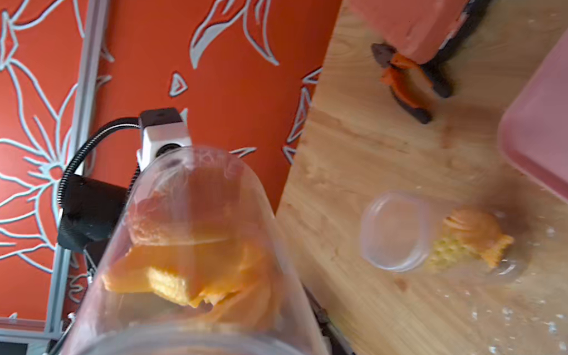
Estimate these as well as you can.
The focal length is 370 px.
A string stretched from the surface at (254, 106) to the surface at (65, 60) would measure 14.4 inches.
The surface at (19, 213) has a depth from the camera of 25.0 inches.
The surface at (219, 80) and the surface at (564, 84) sit about 19.9 inches from each other.
The surface at (65, 60) has a depth from the camera of 23.7 inches.
Along the optical axis, the surface at (219, 80) is offset behind the surface at (508, 163) by 12.3 inches.
The surface at (254, 106) is at a depth of 30.3 inches.
Checking the surface at (20, 163) against the surface at (564, 84), the farther from the camera turns out to be the surface at (20, 163).
